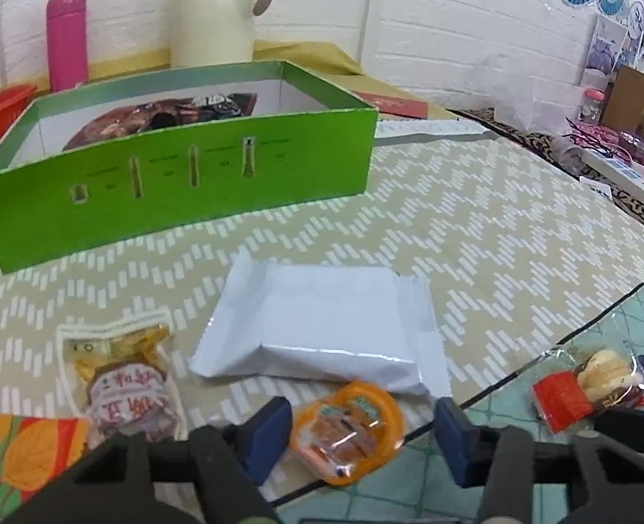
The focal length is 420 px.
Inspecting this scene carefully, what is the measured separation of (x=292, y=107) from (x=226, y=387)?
12.90 inches

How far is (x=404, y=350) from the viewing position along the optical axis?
16.3 cm

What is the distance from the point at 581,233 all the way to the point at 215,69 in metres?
0.389

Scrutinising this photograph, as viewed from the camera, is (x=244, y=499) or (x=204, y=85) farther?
(x=204, y=85)

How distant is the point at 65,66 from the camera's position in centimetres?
45.8

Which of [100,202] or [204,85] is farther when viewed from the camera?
[204,85]

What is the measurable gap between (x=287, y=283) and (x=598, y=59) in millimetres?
1452

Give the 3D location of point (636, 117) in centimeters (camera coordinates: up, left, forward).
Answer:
(52.8, -102.5, 104.8)

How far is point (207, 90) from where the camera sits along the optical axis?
40.4cm

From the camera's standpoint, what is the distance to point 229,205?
0.272 meters

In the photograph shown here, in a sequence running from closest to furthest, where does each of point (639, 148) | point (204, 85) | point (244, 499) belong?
point (244, 499)
point (204, 85)
point (639, 148)

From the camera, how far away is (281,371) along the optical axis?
6.63 inches

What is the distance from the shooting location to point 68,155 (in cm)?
20.2

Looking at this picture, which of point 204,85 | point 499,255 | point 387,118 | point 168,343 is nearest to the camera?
point 168,343

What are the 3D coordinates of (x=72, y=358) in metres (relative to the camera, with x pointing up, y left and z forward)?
(-0.040, 0.115, 0.161)

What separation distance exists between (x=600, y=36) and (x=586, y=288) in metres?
1.302

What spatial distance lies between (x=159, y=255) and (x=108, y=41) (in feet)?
1.720

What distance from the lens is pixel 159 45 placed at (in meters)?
0.583

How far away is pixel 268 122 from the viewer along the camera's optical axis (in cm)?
24.8

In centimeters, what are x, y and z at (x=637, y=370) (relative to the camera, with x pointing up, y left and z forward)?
(-4.7, -14.4, 14.6)

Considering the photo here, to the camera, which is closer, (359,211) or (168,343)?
(168,343)

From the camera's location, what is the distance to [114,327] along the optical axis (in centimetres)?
19.0

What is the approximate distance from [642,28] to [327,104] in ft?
5.270
